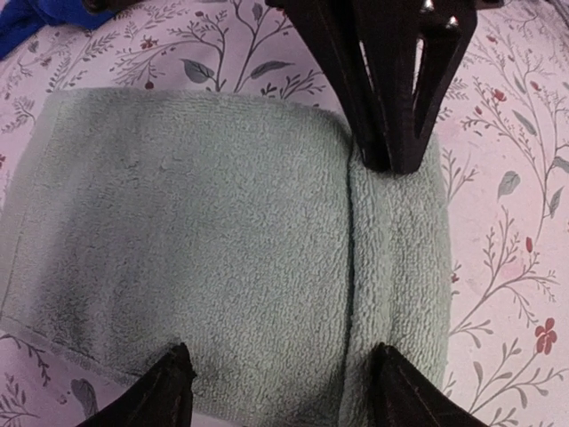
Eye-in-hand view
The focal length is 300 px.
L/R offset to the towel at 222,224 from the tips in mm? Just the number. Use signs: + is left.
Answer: 22
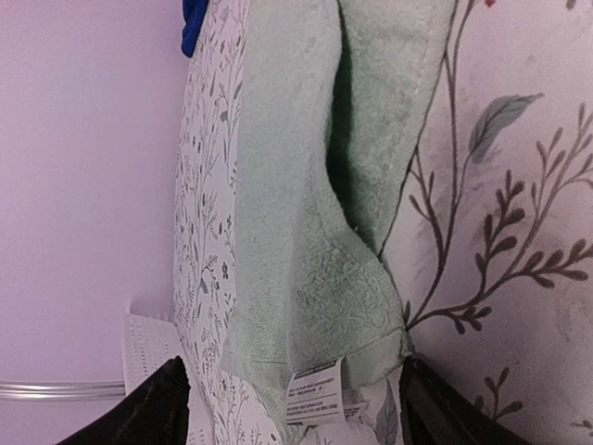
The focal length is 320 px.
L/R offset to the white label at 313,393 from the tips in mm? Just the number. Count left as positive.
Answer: -8
